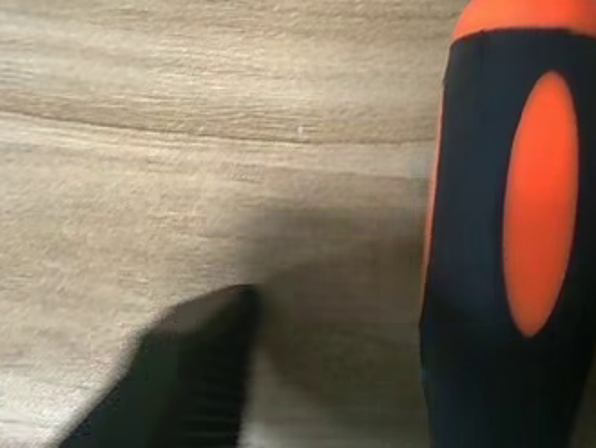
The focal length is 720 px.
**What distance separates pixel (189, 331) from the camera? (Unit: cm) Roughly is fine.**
Around 9 centimeters

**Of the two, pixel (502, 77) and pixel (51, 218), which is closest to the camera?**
Pixel (502, 77)

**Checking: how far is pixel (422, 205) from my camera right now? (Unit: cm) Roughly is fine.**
Around 10 centimeters

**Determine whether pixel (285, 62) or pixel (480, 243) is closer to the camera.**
Pixel (480, 243)

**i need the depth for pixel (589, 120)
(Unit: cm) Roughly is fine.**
Around 8 centimeters

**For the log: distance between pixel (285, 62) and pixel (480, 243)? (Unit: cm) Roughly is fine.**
Around 4 centimeters

